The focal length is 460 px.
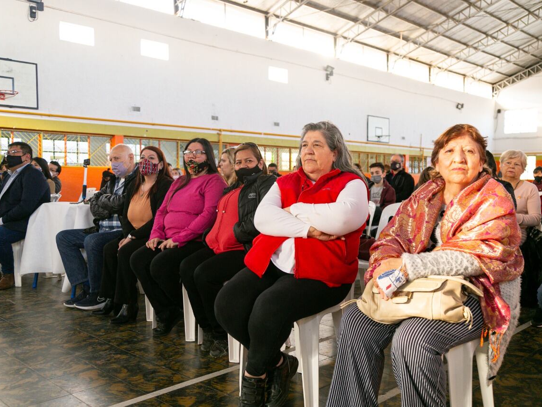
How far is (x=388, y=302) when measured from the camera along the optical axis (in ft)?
4.97

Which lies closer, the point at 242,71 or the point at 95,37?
the point at 95,37

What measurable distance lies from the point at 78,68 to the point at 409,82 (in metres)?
11.3

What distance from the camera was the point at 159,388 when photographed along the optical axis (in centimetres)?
206

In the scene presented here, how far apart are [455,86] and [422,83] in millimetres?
2710

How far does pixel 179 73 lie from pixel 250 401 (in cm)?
1018

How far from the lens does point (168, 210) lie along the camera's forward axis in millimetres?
3019

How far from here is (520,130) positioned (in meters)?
19.6

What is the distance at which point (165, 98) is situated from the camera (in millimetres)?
10774

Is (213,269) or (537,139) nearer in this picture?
(213,269)

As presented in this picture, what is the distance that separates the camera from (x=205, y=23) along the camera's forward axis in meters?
11.3

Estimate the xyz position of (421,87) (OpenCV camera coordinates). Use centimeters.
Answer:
(545, -421, 1695)

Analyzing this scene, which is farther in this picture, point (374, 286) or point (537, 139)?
point (537, 139)

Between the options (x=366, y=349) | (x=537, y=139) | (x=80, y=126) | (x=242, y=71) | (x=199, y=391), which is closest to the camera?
(x=366, y=349)

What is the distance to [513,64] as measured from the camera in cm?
1907

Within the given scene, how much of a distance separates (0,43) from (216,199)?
791 cm

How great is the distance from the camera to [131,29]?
1020cm

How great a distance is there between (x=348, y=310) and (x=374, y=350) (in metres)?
0.17

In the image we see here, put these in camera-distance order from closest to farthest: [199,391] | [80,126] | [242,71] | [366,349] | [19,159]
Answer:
[366,349] < [199,391] < [19,159] < [80,126] < [242,71]

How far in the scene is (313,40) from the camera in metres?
13.8

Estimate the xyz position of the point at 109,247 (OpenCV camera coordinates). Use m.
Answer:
(-1.11, 0.30, 3.20)

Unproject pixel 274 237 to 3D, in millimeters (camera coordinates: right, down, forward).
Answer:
(16, 142, 1946)

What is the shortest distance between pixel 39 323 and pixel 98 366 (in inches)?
38.3
